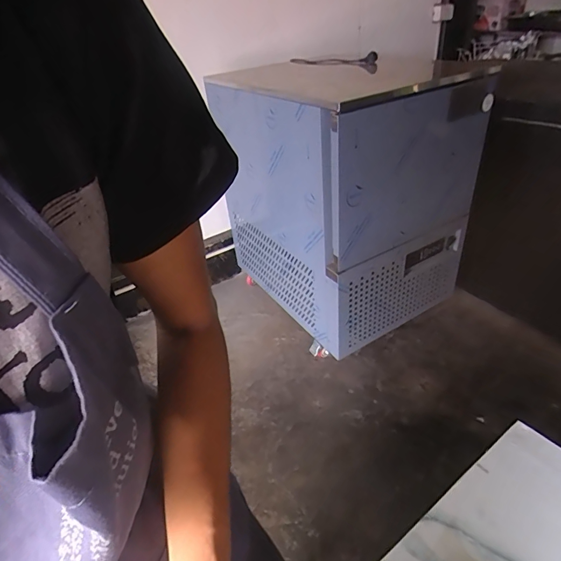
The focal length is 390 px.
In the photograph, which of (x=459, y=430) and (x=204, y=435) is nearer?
(x=204, y=435)

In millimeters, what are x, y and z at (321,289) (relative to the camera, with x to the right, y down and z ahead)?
(135, 29, 1277)

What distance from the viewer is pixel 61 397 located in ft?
0.59

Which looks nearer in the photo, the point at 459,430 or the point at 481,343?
the point at 459,430

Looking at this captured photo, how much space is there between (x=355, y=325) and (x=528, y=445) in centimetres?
82.7

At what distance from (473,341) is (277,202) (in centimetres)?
88.3

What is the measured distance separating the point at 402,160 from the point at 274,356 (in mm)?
876

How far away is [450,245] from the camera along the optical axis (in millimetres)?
1346

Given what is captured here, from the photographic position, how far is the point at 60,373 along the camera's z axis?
0.18 m

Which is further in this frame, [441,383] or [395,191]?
[441,383]

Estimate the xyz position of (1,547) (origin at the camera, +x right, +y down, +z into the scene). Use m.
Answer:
(-0.123, 0.118, 0.171)

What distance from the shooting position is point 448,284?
4.700ft

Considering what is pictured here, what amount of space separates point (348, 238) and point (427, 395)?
61.9 cm

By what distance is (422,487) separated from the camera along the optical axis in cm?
111.0

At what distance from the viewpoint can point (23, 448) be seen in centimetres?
16.2

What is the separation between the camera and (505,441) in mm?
509

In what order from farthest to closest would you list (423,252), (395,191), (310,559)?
(423,252), (395,191), (310,559)

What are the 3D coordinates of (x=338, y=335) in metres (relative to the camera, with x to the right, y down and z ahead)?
(0.195, 0.186, 1.301)

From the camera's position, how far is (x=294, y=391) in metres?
1.43

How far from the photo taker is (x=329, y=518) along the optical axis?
3.473 feet

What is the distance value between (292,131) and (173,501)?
1.05 metres

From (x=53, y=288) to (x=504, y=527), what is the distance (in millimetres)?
520

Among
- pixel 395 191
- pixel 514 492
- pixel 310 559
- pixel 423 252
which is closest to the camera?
pixel 514 492
